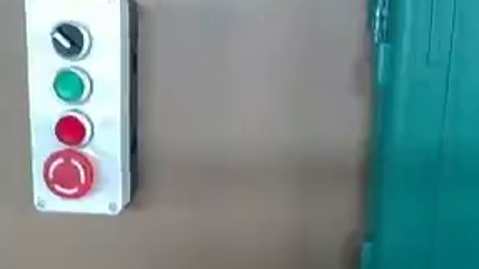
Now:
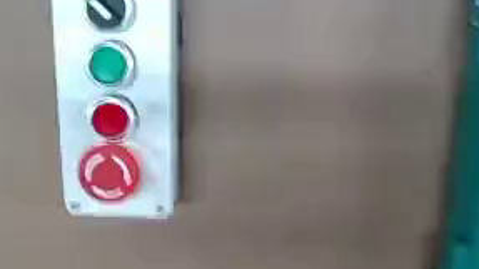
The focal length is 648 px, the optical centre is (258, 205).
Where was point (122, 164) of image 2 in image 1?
[79, 166]
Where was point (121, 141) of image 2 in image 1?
[78, 147]
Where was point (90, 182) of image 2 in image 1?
[53, 181]
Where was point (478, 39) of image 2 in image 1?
[375, 66]
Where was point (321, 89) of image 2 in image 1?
[253, 111]
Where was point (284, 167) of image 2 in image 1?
[223, 178]
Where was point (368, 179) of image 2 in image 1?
[295, 189]
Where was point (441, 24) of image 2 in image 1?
[351, 57]
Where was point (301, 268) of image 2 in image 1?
[240, 266]
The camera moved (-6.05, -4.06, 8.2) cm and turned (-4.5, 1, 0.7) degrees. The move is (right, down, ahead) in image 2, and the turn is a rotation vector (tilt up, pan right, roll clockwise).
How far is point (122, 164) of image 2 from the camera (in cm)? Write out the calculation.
Same point in image 1: (79, 166)
Lens distortion: small
With the camera's turn undone = (79, 166) rotated by (4.5, -1, -0.7) degrees = (65, 117)
Parallax in x = 65 − 122 = -57 px
Pixels from centre = 65 − 258 = -193 px
Depth = (focal length × move right − pixels from centre × move ahead) / parallax = (648 × (-6.05) − (-193) × 8.2) / (-57) = (-3920.4 − (-1582.6)) / (-57) = -2337.8 / (-57) = 41.0 cm
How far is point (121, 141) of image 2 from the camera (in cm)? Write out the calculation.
Same point in image 1: (78, 147)
Lens distortion: small
With the camera's turn undone = (78, 147) rotated by (4.5, -1, -0.7) degrees = (63, 97)
Parallax in x = 63 − 121 = -58 px
Pixels from centre = 63 − 258 = -195 px
Depth = (focal length × move right − pixels from centre × move ahead) / parallax = (648 × (-6.05) − (-195) × 8.2) / (-58) = (-3920.4 − (-1599)) / (-58) = -2321.4 / (-58) = 40.0 cm
